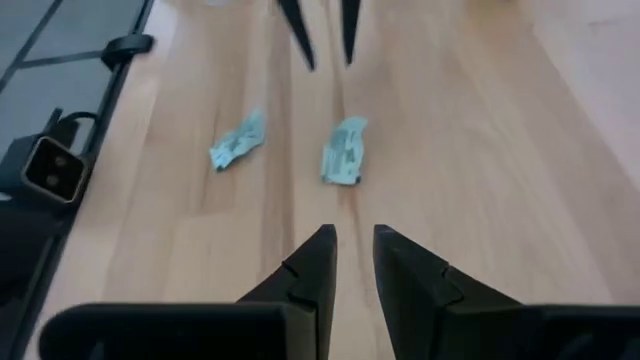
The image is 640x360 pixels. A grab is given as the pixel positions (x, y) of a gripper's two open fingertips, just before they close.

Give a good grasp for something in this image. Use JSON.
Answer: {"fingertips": [[226, 130], [256, 159]]}

